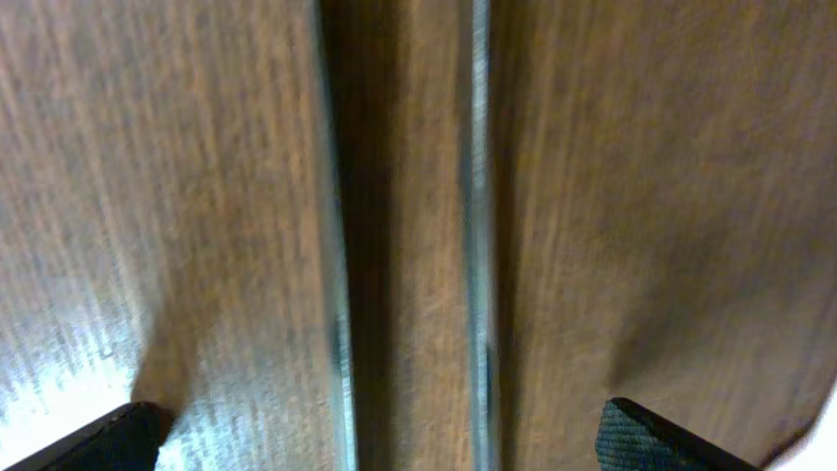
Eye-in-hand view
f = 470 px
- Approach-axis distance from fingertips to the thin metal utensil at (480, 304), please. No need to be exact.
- 0.01 m
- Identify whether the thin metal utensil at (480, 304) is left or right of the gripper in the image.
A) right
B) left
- A)
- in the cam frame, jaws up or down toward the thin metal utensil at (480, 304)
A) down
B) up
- B)
